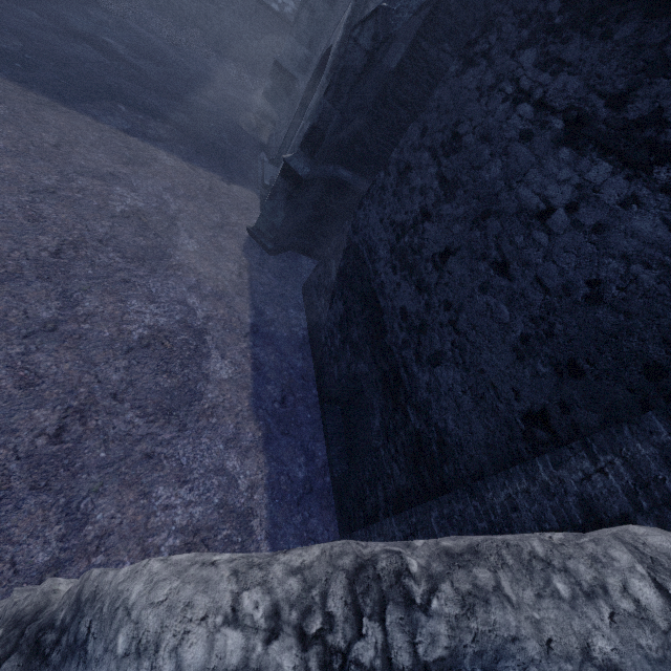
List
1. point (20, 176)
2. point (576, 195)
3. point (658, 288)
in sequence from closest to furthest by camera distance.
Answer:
point (658, 288) → point (576, 195) → point (20, 176)

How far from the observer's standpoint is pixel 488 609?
124 centimetres

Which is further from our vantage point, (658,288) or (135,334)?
(135,334)

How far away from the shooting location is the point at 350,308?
21.4 feet

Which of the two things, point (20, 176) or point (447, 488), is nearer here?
point (447, 488)

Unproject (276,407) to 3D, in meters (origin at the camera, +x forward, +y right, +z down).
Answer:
(6.29, -1.11, 1.35)

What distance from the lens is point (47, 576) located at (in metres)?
3.54

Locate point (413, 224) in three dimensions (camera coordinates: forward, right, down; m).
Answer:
(5.41, 1.26, -1.78)

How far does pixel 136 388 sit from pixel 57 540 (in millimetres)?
2046

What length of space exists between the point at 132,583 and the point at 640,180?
14.5ft

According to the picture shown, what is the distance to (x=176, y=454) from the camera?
4.90m

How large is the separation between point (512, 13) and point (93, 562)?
876 centimetres

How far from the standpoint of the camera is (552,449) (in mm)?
3027

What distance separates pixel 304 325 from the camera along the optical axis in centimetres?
809

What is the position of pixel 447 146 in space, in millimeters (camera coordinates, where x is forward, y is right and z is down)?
(5156, 1716, -2908)

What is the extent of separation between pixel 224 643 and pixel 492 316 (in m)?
3.65

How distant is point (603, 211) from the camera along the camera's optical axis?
3.05 m

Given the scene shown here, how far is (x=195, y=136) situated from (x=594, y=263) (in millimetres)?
11799

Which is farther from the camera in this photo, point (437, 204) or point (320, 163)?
point (320, 163)

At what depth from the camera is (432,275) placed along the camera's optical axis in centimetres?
477

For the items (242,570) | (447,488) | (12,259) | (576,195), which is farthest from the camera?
(12,259)

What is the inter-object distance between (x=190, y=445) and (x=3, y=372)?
254 centimetres

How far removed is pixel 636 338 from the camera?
2.66 m
